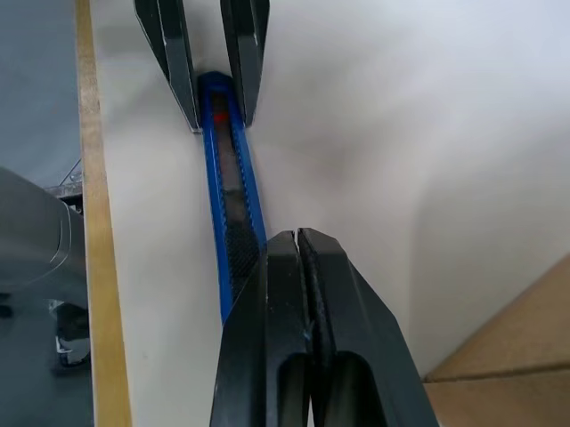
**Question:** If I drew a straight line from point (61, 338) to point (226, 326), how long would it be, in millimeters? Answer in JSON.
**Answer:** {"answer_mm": 793}

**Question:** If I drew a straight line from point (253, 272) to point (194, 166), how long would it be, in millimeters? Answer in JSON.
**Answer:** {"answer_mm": 57}

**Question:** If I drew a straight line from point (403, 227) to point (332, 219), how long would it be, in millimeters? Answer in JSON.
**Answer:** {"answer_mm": 25}

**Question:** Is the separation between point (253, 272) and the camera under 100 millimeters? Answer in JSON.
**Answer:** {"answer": true}

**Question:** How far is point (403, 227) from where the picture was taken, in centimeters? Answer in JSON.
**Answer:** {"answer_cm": 11.8}

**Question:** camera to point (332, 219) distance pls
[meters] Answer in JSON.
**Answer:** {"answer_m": 0.114}

